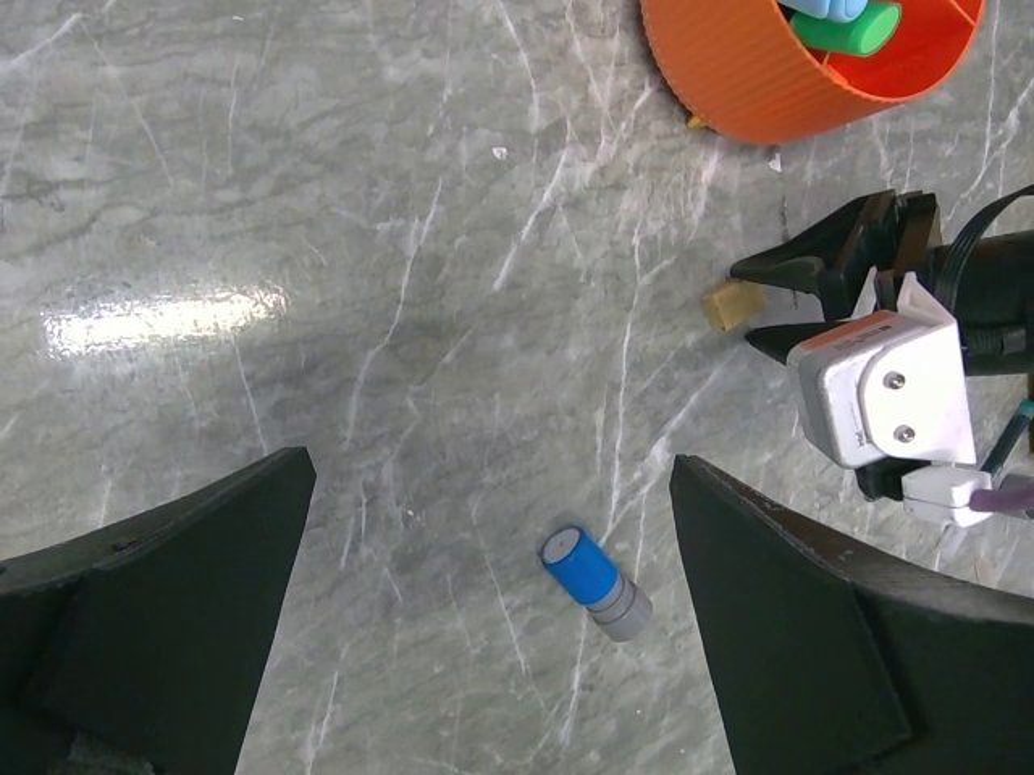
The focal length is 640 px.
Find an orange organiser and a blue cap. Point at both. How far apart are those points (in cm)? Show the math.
Orange organiser: at (734, 63), depth: about 28.2 cm
Blue cap: at (572, 557), depth: about 30.6 cm
Gap across the image: about 23.9 cm
Depth gap = 30.6 - 28.2 = 2.4 cm
Distance = sqrt(gap across the image^2 + depth gap^2) = sqrt(23.9^2 + 2.4^2) = 24.0 cm
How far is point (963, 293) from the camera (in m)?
0.243
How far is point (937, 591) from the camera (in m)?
0.070
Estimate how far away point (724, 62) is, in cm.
28.6
